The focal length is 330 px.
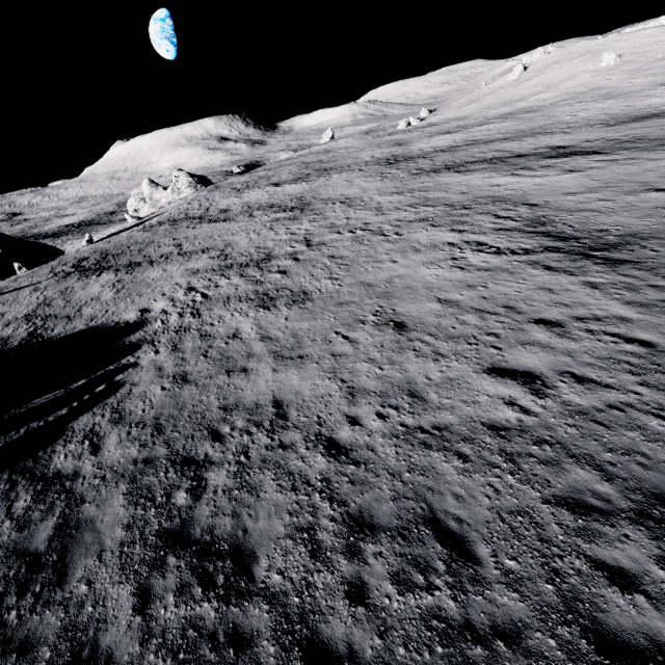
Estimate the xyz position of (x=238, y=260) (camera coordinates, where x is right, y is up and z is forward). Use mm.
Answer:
(-7004, 5379, 24766)

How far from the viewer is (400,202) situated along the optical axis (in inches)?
1150

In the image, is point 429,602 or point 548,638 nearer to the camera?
point 548,638

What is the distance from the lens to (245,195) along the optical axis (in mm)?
53062

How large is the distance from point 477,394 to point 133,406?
1162cm

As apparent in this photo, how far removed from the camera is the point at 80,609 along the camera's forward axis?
6.43 m

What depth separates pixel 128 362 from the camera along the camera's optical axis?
1502cm

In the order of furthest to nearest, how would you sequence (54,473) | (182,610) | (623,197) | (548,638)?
1. (623,197)
2. (54,473)
3. (182,610)
4. (548,638)

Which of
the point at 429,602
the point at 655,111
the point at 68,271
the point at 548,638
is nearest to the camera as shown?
the point at 548,638

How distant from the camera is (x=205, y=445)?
31.9 ft

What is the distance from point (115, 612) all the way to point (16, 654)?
1.68 meters

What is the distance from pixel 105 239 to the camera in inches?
1911

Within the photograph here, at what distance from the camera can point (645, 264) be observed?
42.7 feet

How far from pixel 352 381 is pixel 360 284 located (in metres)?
7.44

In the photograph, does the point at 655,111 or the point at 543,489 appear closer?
the point at 543,489

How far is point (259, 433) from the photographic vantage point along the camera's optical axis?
966 cm

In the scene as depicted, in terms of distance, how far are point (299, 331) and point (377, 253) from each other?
8.61 meters

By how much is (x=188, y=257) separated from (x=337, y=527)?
27.1 meters

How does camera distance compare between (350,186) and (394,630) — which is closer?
(394,630)

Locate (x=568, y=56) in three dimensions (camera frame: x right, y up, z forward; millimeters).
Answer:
(55897, 65234, 78625)

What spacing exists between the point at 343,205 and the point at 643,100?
48211 mm

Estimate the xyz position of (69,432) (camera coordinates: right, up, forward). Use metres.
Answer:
(-9.09, -3.46, 11.48)

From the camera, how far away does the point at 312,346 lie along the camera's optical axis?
42.7 ft
